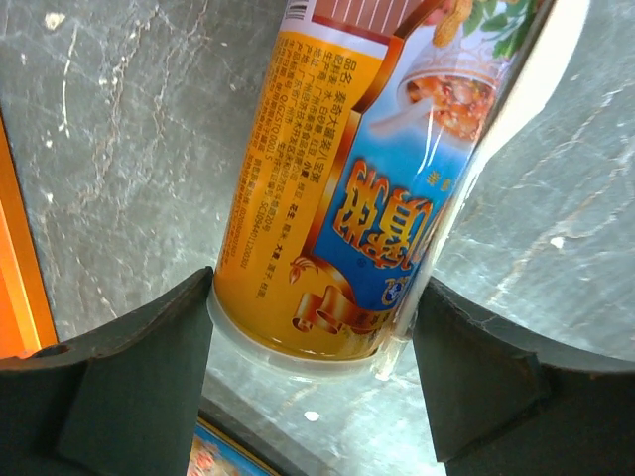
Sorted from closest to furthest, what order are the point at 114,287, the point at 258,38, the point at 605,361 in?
the point at 605,361
the point at 258,38
the point at 114,287

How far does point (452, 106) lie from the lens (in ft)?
0.303

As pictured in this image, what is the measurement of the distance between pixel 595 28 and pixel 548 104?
1.08 inches

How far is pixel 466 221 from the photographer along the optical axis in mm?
168

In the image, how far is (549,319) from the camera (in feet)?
0.601

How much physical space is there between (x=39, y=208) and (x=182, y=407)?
137 millimetres

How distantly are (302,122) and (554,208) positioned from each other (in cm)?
12.4

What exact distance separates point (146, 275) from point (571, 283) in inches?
7.97

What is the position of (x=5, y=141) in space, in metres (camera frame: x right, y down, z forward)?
(-0.138, -0.043, 0.170)

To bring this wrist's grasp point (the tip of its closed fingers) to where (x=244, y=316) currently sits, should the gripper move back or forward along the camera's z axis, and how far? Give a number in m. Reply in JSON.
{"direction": "back", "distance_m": 0.035}

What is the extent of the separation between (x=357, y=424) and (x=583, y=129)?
0.606 ft

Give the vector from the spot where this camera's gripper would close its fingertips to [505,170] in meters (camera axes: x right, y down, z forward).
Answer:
(0.079, -0.045, 0.008)

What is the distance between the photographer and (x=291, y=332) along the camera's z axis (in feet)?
0.366

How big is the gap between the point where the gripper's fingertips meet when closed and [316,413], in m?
0.109

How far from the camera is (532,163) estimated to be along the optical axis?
0.510 feet

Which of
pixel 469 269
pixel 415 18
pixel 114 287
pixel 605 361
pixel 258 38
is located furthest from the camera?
pixel 114 287

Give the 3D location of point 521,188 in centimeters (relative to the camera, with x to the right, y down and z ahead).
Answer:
(8.5, -2.1, 16.0)

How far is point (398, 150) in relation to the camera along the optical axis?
0.310 ft

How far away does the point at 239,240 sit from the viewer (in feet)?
0.365

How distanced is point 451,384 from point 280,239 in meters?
0.060

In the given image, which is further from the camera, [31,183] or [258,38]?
[31,183]

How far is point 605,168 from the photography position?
15.4 centimetres

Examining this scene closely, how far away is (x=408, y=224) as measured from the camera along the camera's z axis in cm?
10.3

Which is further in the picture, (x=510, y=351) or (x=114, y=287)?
(x=114, y=287)

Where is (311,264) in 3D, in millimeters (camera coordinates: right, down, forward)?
(-2, 7, 105)

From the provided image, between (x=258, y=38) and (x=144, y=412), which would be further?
(x=258, y=38)

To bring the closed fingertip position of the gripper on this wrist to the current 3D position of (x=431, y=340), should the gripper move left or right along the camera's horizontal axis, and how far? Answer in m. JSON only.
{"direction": "right", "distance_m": 0.037}
